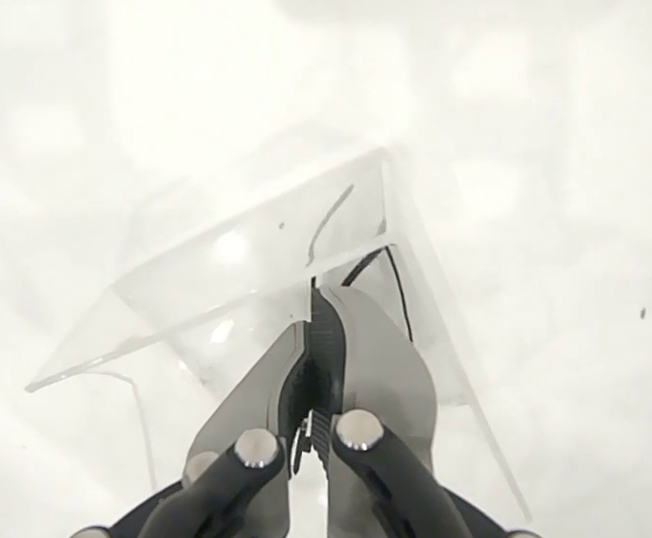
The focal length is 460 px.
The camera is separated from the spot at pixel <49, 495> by twenty centimetres.
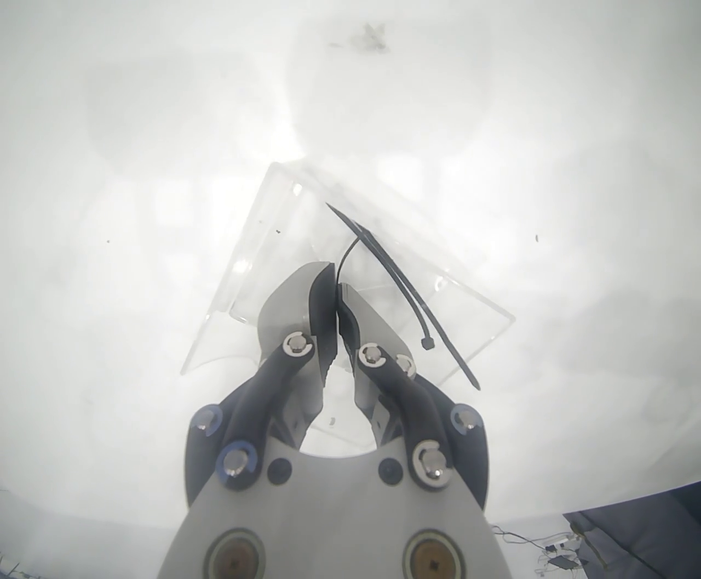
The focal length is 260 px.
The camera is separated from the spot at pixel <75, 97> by nine centimetres.
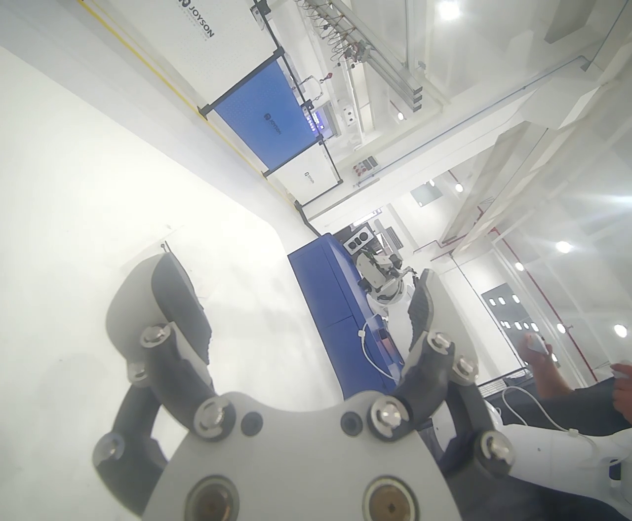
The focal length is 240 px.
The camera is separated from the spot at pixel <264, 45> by two hundred forty-two centimetres.
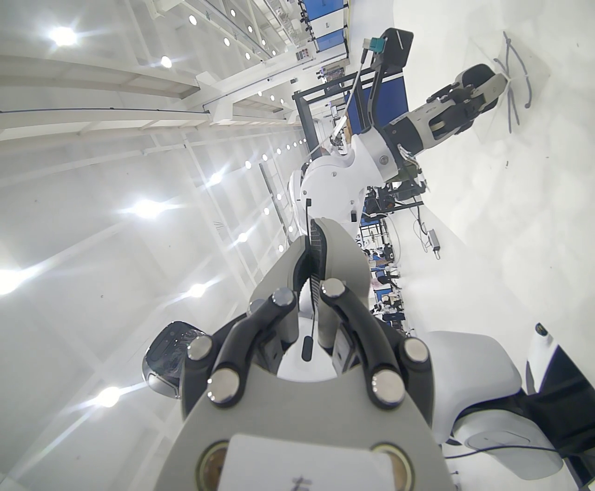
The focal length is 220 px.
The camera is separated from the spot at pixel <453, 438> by forty-six centimetres.
